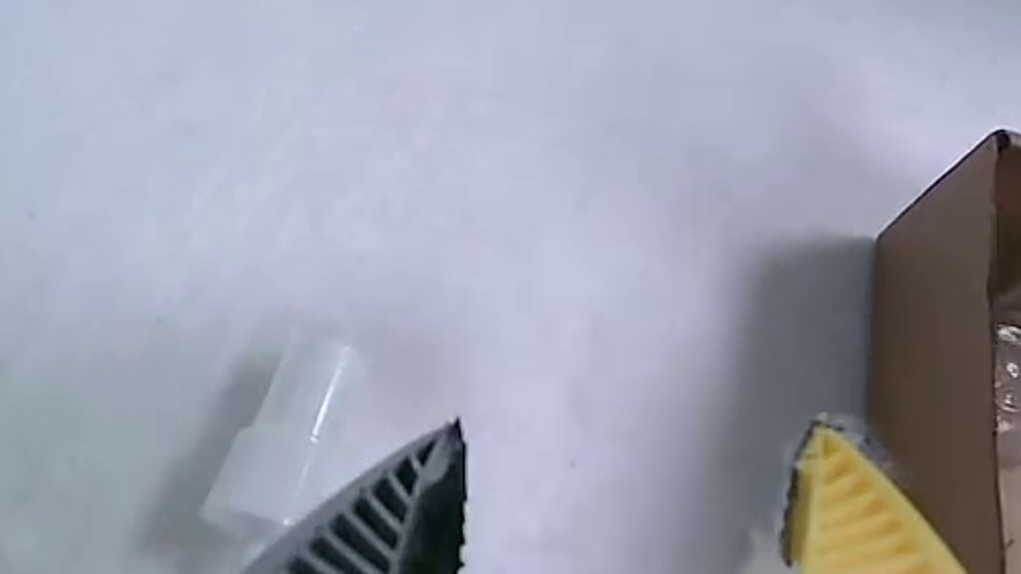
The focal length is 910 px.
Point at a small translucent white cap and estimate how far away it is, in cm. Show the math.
Pixel: (275, 477)
Edges: (252, 533), (344, 344)
Size in the image = sqrt((344 - 252)^2 + (533 - 344)^2) = 210 px
True size: about 4.3 cm
Distance from the camera = focal length * true size / size in the image = 910 * 4.3 / 210 = 18.6 cm
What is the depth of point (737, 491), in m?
0.212
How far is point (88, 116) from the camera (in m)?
0.216
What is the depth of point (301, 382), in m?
0.190
